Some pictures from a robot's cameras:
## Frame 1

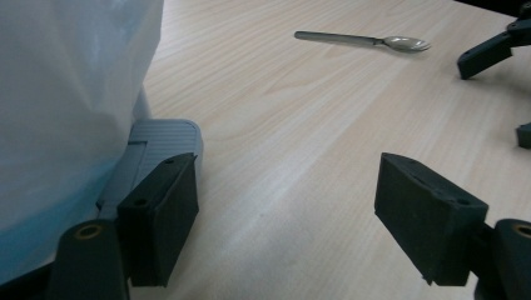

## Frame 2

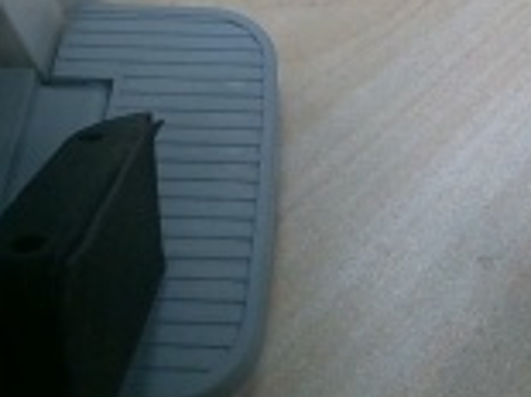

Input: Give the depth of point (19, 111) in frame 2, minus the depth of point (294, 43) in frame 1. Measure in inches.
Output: -6.2 in
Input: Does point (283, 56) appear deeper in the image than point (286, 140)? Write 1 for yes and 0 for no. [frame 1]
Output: 1
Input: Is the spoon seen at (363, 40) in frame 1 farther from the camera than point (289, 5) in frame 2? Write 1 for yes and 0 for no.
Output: 1
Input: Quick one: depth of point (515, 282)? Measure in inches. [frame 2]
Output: 4.4 in
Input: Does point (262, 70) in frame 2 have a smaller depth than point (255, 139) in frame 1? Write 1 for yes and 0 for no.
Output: 1
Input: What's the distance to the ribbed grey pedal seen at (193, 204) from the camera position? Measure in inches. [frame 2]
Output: 4.5 in
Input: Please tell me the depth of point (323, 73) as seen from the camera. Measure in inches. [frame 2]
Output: 5.3 in
